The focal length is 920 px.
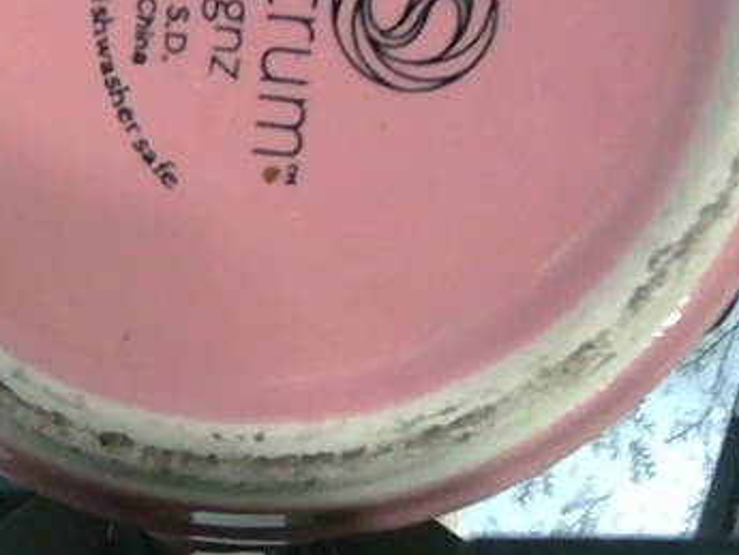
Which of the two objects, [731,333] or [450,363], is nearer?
[450,363]

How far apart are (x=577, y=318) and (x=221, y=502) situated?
0.030 meters

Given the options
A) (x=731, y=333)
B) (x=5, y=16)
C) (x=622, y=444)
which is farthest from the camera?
(x=731, y=333)

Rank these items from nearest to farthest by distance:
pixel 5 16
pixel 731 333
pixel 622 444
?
pixel 5 16 → pixel 622 444 → pixel 731 333

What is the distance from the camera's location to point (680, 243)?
72 millimetres

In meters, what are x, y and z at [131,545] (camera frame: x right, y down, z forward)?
(-0.022, 0.025, 0.083)

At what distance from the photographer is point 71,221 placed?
0.066 meters

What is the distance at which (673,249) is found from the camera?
0.235 feet

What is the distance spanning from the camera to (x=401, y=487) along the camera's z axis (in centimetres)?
7.2

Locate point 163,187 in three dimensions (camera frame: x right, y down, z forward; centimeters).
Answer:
(-1.5, -0.7, 6.7)

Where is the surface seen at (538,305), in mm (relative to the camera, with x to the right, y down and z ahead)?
(12, 2, 72)

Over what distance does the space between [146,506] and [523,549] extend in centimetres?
4.3

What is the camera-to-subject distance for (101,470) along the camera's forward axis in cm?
6.8

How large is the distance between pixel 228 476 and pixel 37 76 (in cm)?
3.3

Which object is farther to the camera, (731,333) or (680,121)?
(731,333)

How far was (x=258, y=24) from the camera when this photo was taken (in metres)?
0.068

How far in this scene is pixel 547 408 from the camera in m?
0.072

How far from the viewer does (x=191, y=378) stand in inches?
2.67

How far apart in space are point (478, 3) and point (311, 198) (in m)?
0.019

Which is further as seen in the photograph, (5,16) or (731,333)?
(731,333)

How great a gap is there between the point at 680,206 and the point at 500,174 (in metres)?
0.013

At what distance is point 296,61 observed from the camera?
6.9 cm
